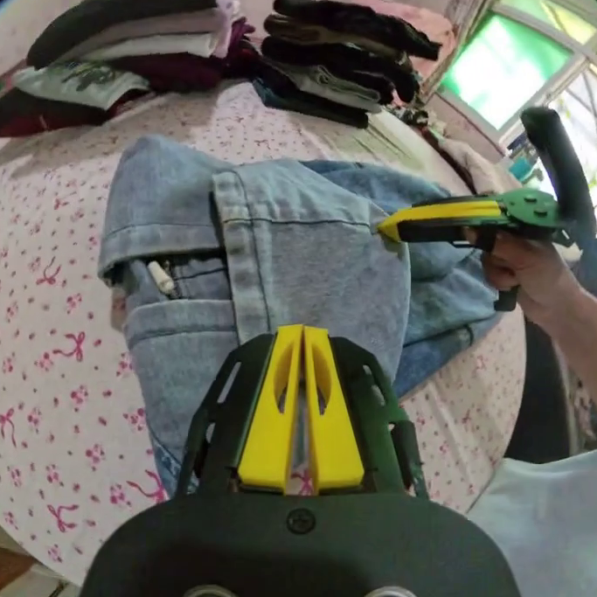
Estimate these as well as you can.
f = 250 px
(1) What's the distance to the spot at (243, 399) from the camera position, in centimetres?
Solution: about 7.9 cm
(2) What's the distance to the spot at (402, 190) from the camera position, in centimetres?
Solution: about 36.5 cm
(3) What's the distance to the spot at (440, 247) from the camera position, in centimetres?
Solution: about 30.3 cm
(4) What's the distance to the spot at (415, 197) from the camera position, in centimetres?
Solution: about 37.6 cm
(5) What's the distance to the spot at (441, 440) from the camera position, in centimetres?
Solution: about 22.7 cm
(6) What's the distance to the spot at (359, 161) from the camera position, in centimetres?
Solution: about 45.2 cm
